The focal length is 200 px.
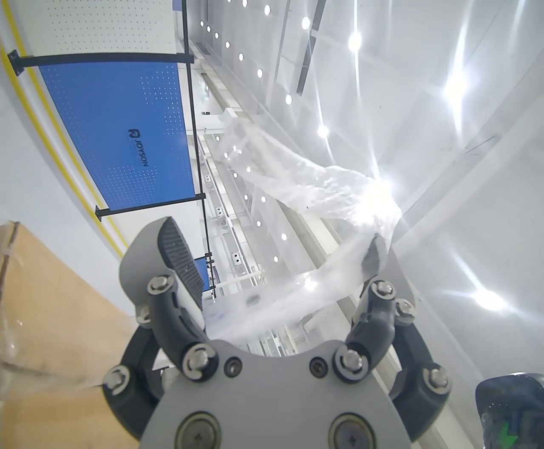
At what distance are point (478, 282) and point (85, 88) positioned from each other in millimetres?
5829

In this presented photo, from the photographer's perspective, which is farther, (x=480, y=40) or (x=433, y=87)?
(x=433, y=87)

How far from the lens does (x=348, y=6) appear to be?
12.149 feet

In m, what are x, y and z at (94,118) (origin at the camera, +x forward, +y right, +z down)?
(1.551, -1.485, -0.862)

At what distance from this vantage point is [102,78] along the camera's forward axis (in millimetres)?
1392

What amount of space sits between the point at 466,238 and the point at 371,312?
15.478 ft

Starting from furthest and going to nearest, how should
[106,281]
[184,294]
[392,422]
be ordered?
[106,281] → [184,294] → [392,422]

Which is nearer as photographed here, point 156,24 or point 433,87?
point 156,24

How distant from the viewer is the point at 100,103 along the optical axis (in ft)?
4.912

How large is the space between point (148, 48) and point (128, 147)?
2.729ft

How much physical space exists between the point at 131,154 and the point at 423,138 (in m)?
4.449

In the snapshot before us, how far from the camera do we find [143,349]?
2.96 inches

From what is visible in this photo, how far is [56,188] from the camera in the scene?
4.907ft

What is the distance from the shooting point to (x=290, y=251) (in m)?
7.039

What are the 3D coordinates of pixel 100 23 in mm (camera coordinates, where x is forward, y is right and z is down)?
(1177, -1170, -1326)

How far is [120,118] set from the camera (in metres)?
1.620

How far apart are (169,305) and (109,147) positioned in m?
2.342

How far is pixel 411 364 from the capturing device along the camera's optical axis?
0.069 m

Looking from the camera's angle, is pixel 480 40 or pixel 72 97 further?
pixel 480 40

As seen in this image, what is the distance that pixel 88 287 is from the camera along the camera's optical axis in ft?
0.854

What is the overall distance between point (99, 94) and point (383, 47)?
455.2 cm

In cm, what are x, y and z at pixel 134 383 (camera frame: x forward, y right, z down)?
(6.4, -4.8, 5.3)

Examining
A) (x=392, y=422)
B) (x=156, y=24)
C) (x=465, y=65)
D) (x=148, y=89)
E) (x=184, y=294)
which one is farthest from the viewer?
(x=465, y=65)
